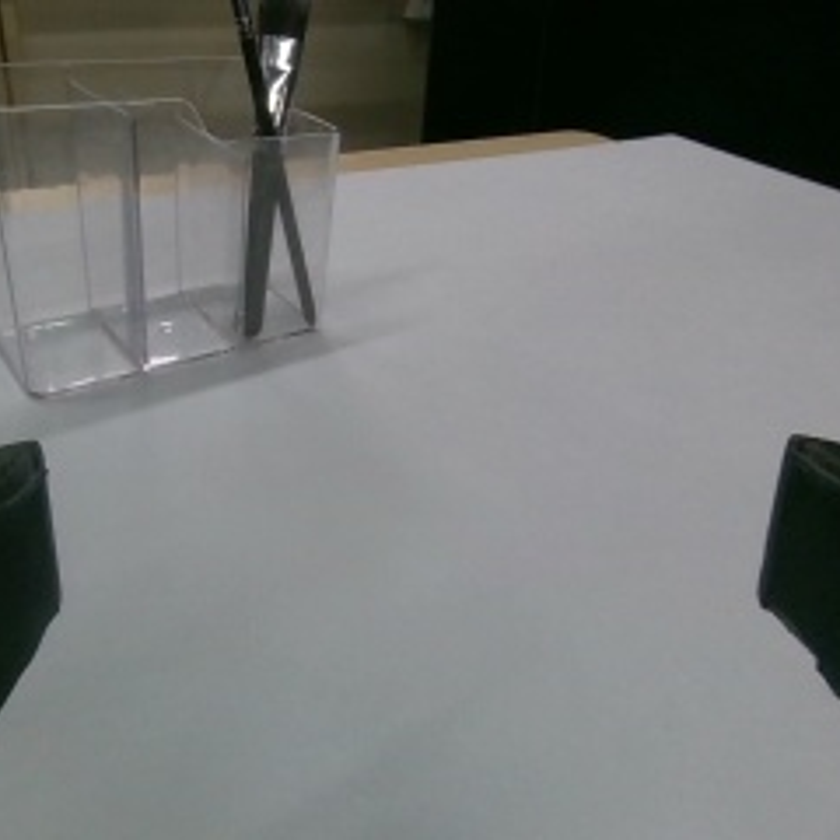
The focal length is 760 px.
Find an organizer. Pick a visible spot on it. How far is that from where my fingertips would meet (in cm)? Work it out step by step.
Where the fingertips would meet: pixel (398, 470), depth ≈ 11.4 cm
Organizer: pixel (127, 183), depth ≈ 24.6 cm
Forward = object depth − fingertip depth = 24.6 − 11.4 = 13.2 cm
Right of the fingertips ≈ -7.6 cm
Down from the fingertips ≈ -8.4 cm
Straight-line distance = √(forward² + right² + down²) = √(13.2² + (-7.6)² + (-8.4)²) = 17.4 cm
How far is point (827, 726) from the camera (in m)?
0.19
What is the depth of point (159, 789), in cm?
16.3
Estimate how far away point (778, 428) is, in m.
0.30
